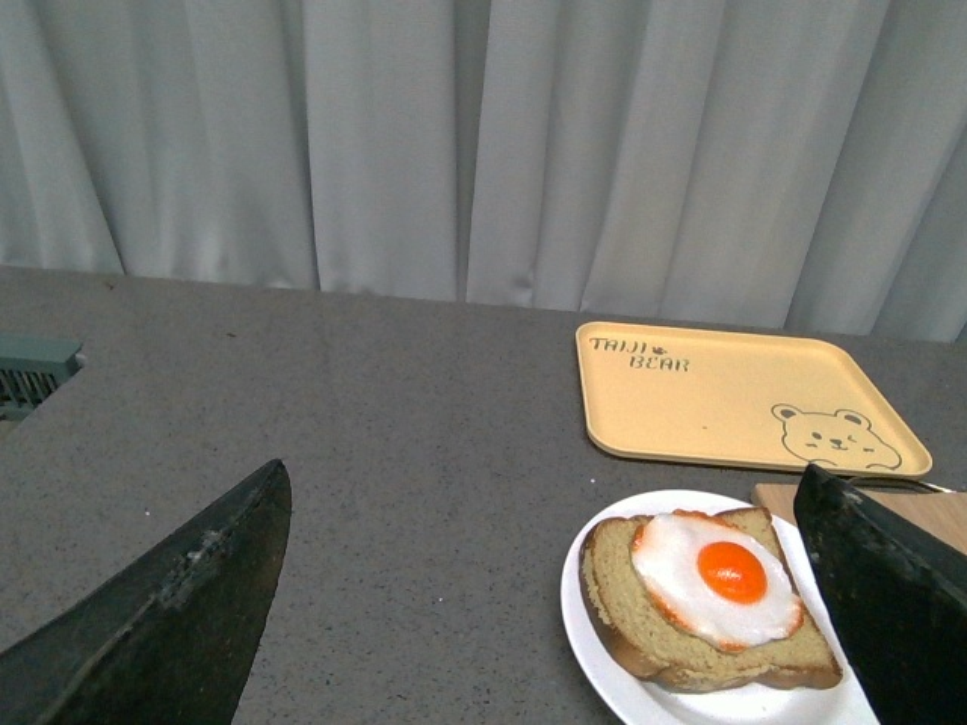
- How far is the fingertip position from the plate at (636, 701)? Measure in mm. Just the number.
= 287
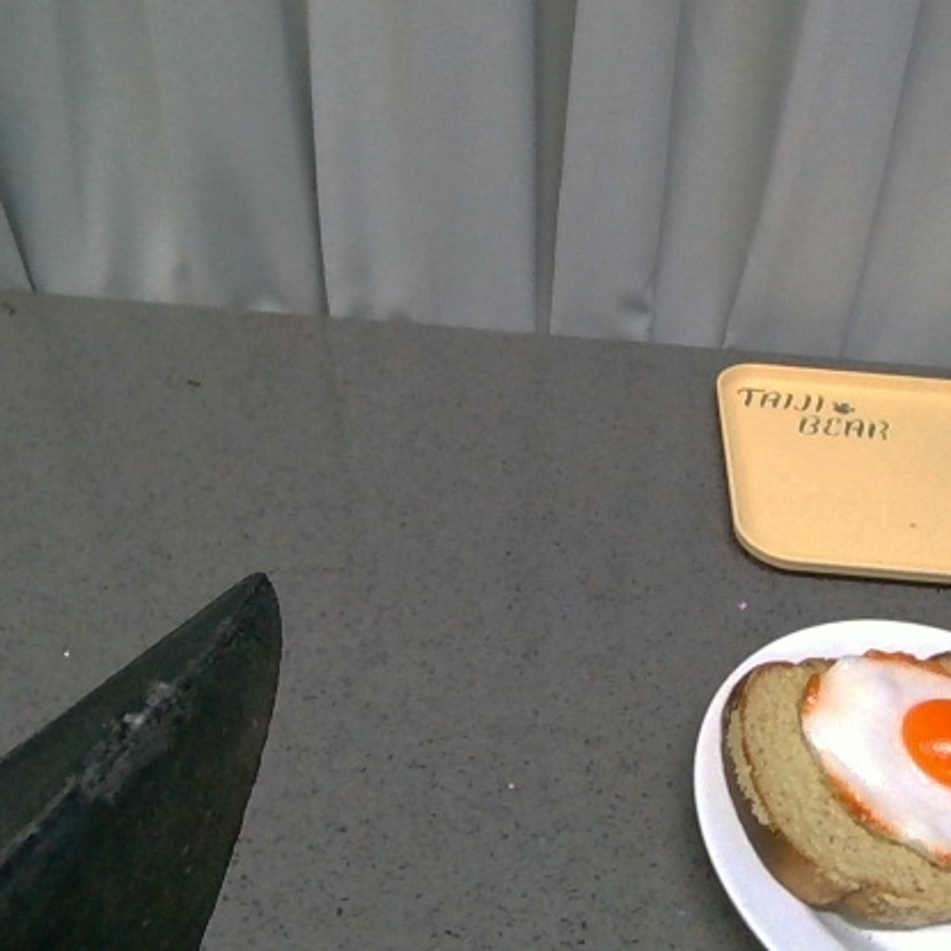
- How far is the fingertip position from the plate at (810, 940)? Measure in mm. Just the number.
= 287
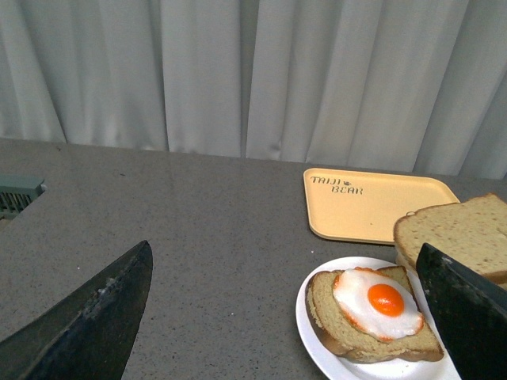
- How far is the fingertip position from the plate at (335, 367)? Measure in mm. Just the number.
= 286
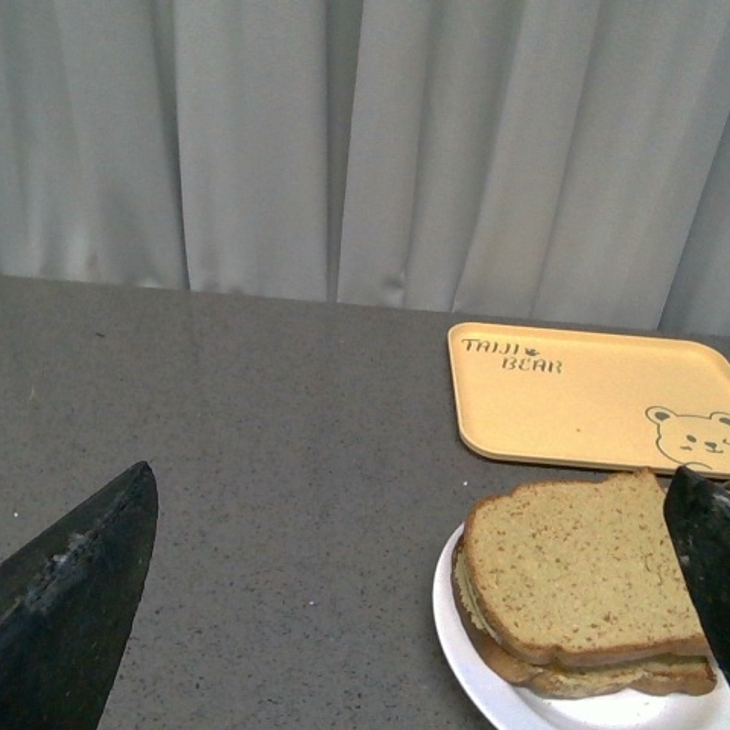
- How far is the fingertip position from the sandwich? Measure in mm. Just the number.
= 273
